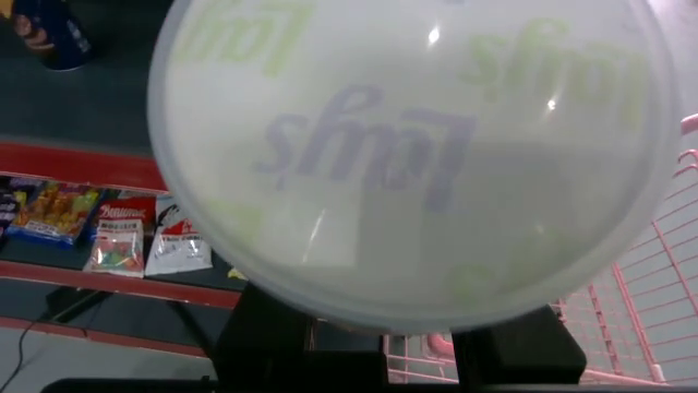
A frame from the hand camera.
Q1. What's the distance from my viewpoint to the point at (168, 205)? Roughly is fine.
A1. The distance between the lens and the point at (168, 205) is 786 mm.

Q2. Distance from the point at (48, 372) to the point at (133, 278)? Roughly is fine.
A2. The distance from the point at (133, 278) to the point at (48, 372) is 697 mm.

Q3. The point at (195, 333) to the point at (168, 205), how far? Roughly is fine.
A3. The actual distance between the point at (195, 333) and the point at (168, 205) is close to 468 mm.

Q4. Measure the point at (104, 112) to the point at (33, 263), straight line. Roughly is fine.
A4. The distance separating the point at (104, 112) and the point at (33, 263) is roughly 561 mm.

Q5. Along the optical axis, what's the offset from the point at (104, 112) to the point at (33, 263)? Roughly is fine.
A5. How much farther the point at (33, 263) is than the point at (104, 112) from the camera: 345 mm.

